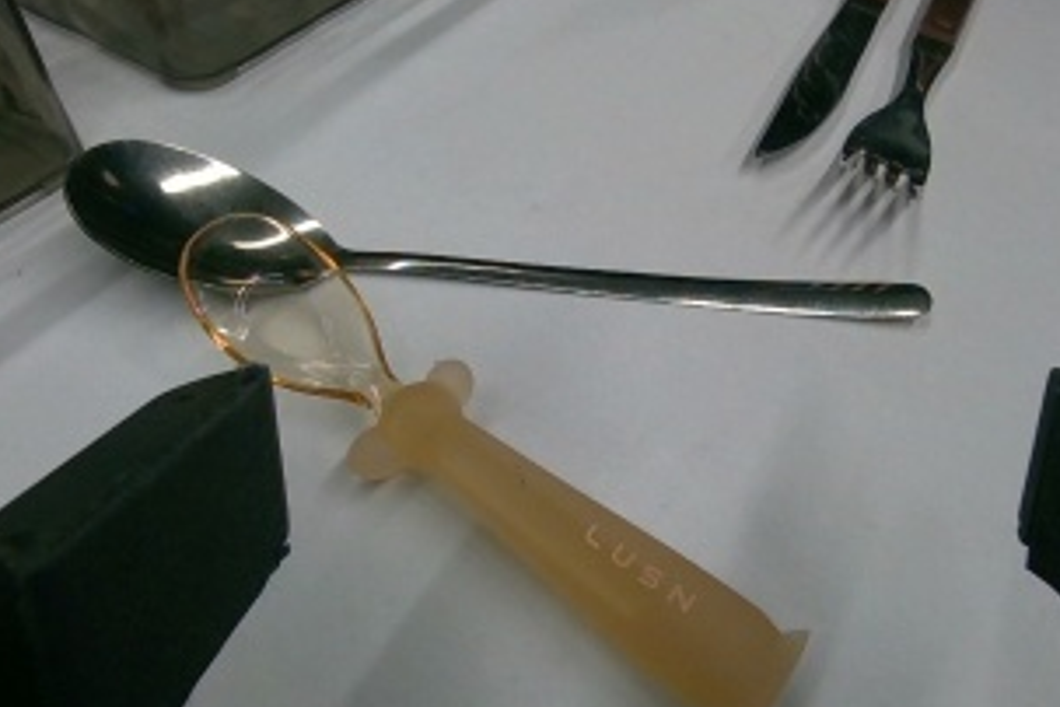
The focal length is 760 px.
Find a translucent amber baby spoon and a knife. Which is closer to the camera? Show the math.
Translucent amber baby spoon: at (288, 316), depth: about 15.4 cm
Knife: at (816, 85), depth: about 23.0 cm
Comparison: 15.4 < 23.0
Closer: translucent amber baby spoon
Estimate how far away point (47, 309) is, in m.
0.150
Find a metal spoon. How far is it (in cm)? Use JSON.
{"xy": [148, 190], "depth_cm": 14.7}
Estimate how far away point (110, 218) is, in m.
0.143
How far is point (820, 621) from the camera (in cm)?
13.2
